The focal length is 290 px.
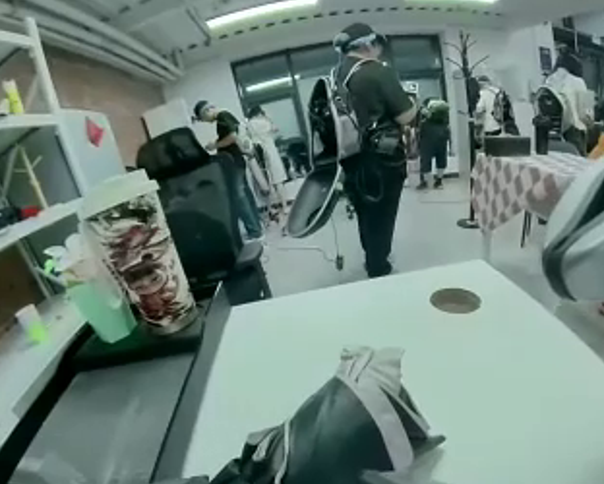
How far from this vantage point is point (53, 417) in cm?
22.9

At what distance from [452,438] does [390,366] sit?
7.9cm

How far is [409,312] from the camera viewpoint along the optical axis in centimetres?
31.6

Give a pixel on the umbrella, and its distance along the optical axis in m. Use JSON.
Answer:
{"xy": [326, 442], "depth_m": 0.125}

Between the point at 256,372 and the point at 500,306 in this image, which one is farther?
the point at 500,306

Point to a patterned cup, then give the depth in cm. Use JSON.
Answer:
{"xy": [134, 258], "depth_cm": 29.1}

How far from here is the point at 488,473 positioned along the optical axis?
0.428ft

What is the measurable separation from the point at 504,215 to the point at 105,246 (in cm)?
155.3

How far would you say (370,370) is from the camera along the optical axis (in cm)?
16.2

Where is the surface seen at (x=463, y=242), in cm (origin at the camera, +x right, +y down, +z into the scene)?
(139.8, -4.8, 244.9)

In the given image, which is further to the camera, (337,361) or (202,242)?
(202,242)

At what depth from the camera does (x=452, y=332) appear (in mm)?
271

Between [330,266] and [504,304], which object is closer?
[504,304]

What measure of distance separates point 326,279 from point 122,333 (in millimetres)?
2034

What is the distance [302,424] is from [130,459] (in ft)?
0.554

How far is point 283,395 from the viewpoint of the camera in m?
0.230

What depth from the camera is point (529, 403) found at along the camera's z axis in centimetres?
17.2

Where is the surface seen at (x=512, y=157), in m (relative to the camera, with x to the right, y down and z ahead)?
(0.993, -0.456, 1.303)

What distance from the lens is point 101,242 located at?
0.283 meters
